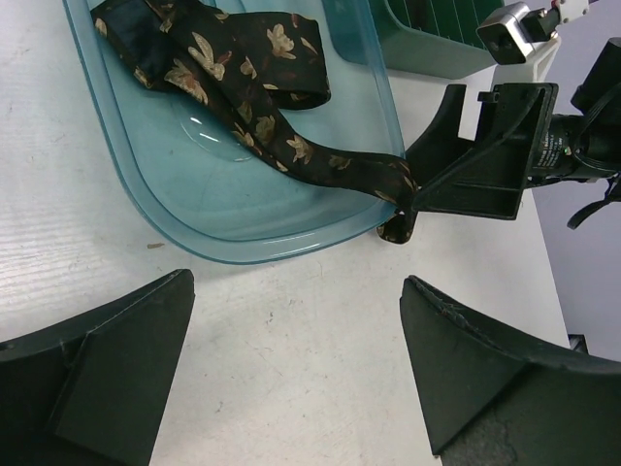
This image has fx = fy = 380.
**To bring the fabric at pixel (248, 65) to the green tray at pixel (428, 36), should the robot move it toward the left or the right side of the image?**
Right

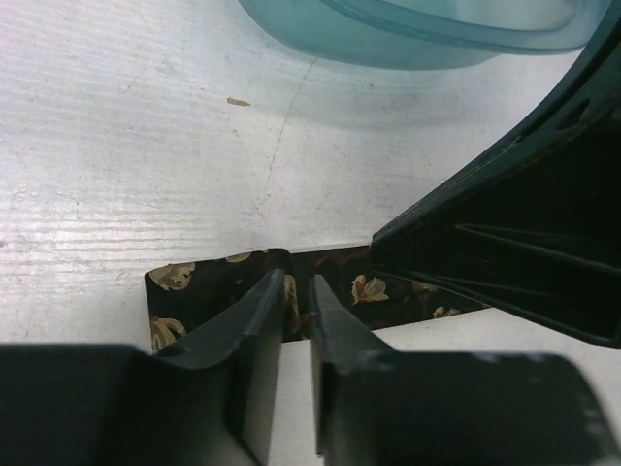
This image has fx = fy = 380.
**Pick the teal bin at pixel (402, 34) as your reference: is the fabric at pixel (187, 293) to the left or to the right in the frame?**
Left

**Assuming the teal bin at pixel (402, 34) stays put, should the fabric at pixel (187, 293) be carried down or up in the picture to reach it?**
Up

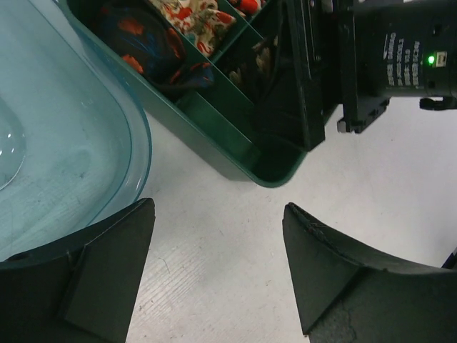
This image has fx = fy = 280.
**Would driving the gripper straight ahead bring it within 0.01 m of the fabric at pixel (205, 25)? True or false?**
False

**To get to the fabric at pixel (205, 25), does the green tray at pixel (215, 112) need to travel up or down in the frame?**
Up

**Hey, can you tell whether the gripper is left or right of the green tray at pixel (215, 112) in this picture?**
Right

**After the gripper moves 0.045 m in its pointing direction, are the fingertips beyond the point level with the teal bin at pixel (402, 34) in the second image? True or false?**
False

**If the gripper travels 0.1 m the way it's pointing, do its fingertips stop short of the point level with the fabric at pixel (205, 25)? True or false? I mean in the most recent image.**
True

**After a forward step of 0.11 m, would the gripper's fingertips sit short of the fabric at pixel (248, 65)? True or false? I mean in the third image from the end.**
True

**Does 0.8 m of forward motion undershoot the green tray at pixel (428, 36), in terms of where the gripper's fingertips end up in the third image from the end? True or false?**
False

